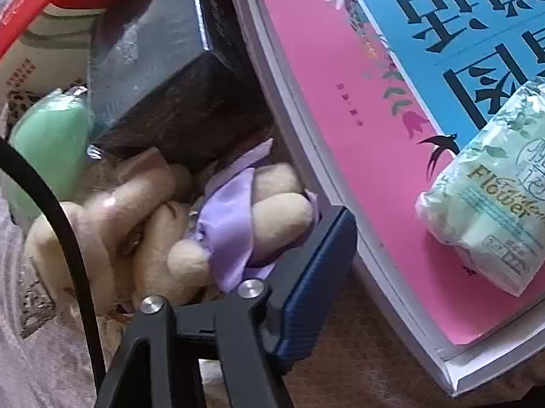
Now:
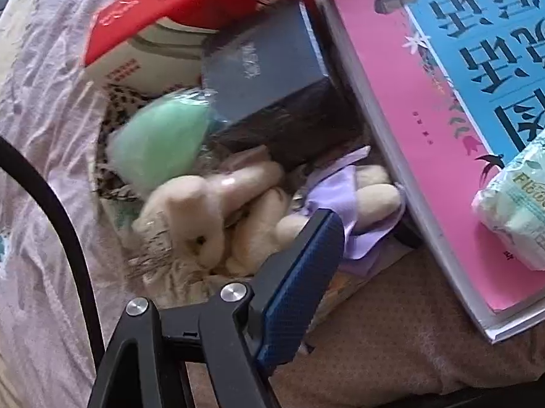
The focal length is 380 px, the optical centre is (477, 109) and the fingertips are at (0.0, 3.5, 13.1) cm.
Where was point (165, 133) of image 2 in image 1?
[39, 148]
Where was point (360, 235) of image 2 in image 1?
[261, 267]
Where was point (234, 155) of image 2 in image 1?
[123, 162]
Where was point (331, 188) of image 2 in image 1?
[223, 203]
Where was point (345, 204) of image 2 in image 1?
[238, 227]
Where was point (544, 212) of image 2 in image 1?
[513, 220]
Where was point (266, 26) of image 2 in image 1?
out of view
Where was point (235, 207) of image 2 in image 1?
[123, 233]
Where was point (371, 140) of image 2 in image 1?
[277, 130]
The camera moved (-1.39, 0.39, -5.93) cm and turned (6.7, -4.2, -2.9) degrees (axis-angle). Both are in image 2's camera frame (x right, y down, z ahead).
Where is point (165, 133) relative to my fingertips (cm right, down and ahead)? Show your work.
In image 1: (39, 148)
Lens distortion: too large to triangulate
Depth ≈ 13.8 cm
Right of the camera ≈ -15.2 cm
Down from the camera ≈ 1.2 cm
From the fingertips = (right, down, depth) − fingertips = (-15.2, 1.2, 13.8) − (0.0, 3.5, 13.1) = (-15.2, -2.3, 0.7) cm
Between the fingers? no
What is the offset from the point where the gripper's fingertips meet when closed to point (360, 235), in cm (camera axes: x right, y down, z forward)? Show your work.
In image 1: (261, 267)
Lens distortion: too large to triangulate
Depth ≈ 16.3 cm
Right of the camera ≈ -5.4 cm
Down from the camera ≈ 5.8 cm
From the fingertips = (right, down, depth) − fingertips = (-5.4, 5.8, 16.3) − (0.0, 3.5, 13.1) = (-5.4, 2.3, 3.2) cm
Between the fingers? no
